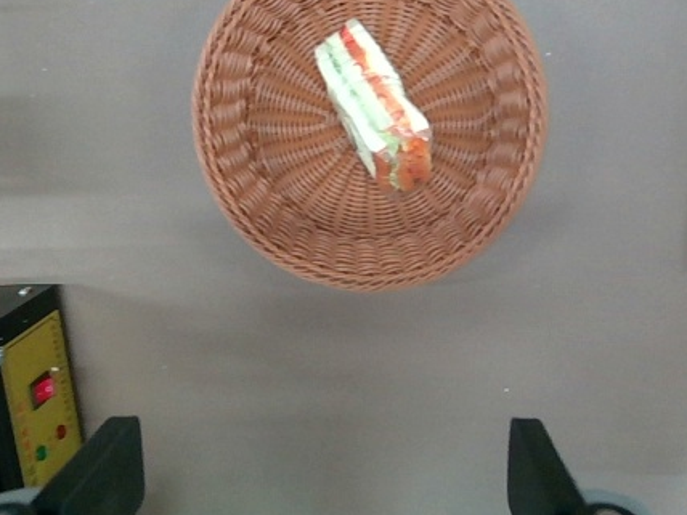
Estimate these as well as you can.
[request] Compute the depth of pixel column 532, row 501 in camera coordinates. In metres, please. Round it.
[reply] Approximately 0.12 metres.
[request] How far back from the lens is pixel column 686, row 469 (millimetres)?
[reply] That's 636 millimetres.
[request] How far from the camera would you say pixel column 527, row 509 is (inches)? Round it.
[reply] It's roughly 5 inches from the lens.
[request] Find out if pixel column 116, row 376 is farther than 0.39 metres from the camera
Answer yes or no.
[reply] yes
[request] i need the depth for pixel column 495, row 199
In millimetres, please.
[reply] Close to 529 millimetres.
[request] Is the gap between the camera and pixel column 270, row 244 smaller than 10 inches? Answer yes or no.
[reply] no
